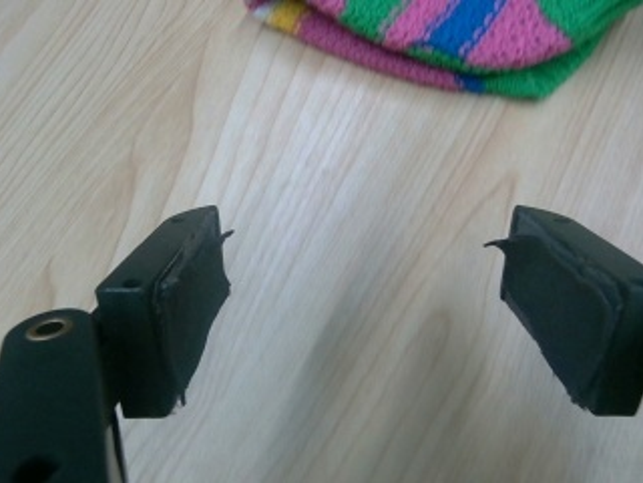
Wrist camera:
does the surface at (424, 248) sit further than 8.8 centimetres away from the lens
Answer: yes
